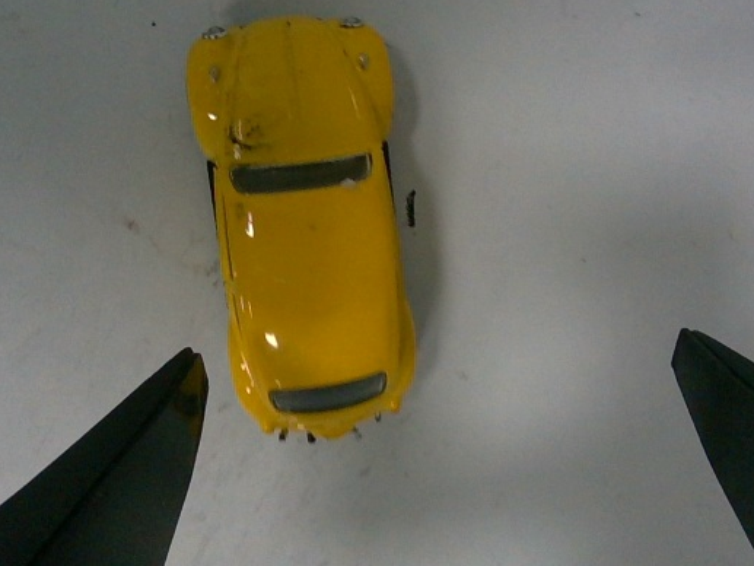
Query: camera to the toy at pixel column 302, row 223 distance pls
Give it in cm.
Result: 12.0 centimetres.
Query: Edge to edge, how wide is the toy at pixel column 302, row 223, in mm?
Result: 39 millimetres.
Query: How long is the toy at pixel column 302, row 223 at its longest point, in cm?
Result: 9.5 centimetres.
